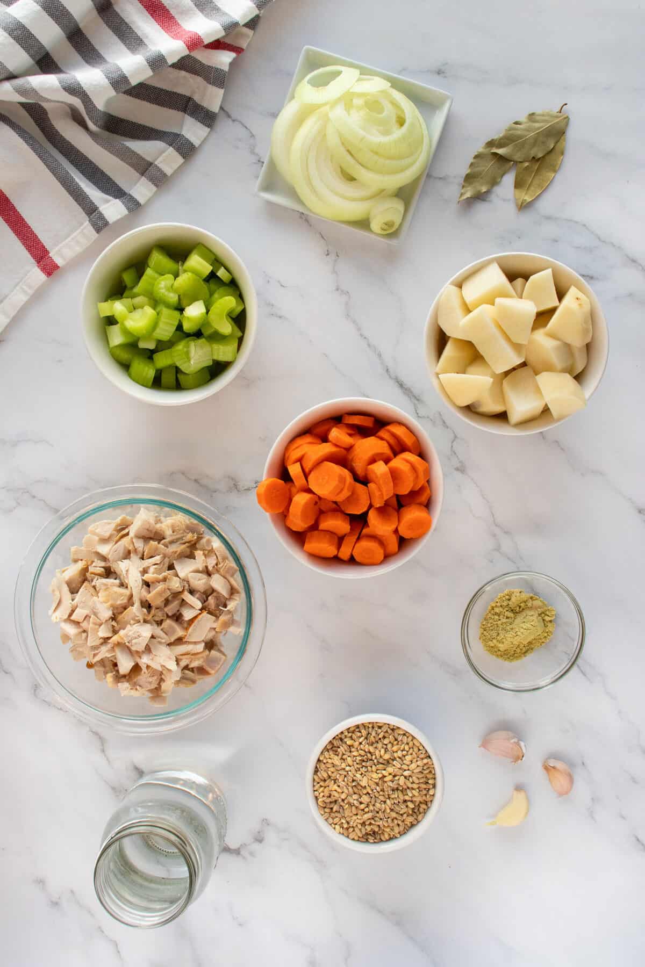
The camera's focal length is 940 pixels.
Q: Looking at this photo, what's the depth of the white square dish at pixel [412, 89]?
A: Approx. 0.684 m
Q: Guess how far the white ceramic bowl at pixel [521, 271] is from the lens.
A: Approx. 0.646 m
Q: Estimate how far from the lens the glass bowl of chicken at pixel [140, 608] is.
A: Approx. 0.623 m
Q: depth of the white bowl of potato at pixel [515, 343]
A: Approx. 0.620 m
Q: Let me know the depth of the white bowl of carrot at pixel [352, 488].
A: Approx. 0.623 m
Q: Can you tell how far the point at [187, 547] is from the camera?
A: Approx. 0.649 m
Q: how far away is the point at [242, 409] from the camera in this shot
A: Approx. 0.712 m
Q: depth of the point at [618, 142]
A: Approx. 0.693 m
